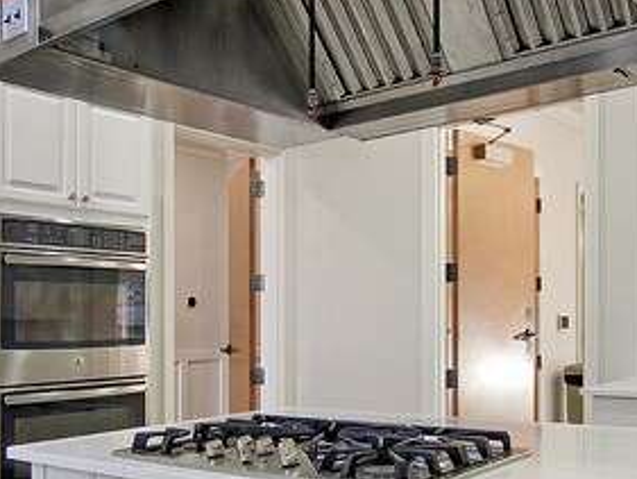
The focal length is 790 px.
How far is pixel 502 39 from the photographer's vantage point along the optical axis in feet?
5.72

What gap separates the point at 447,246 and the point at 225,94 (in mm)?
2733

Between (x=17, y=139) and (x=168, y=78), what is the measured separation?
4.99ft

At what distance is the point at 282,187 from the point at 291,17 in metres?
2.58

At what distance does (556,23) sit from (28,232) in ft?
7.15

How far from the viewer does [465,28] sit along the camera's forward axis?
1767 mm

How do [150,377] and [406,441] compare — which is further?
[150,377]

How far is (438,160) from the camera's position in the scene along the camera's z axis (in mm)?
4380

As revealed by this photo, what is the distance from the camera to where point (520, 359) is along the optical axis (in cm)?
509

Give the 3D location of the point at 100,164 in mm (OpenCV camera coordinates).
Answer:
(-885, -296, 3334)

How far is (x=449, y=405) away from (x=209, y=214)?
2.37 meters

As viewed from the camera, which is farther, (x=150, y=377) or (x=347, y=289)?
(x=347, y=289)

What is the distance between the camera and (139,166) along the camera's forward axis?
3.46 metres

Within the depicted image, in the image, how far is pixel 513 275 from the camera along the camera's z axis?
16.5ft

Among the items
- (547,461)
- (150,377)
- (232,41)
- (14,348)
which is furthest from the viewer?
(150,377)

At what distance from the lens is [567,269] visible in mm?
6212

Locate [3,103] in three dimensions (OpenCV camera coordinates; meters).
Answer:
(-1.17, -0.49, 3.07)

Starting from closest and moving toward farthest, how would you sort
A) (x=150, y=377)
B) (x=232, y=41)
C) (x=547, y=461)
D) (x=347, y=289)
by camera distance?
(x=547, y=461), (x=232, y=41), (x=150, y=377), (x=347, y=289)

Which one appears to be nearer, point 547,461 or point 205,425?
point 547,461

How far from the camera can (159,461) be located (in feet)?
5.39

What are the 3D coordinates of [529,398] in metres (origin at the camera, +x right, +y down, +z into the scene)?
(1.43, 1.08, 5.19)

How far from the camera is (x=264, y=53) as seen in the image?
1.99m

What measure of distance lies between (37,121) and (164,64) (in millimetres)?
1566
